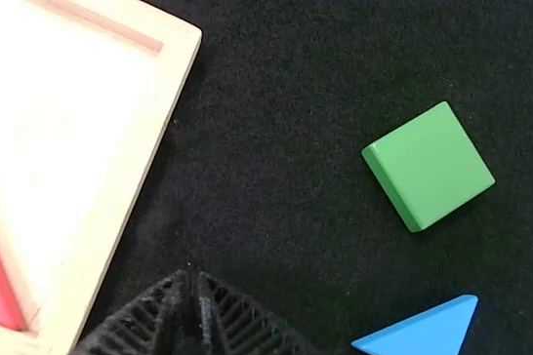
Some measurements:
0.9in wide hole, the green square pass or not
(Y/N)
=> N.
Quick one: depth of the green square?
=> Roughly 6.3in.
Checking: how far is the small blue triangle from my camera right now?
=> Roughly 6.0in.
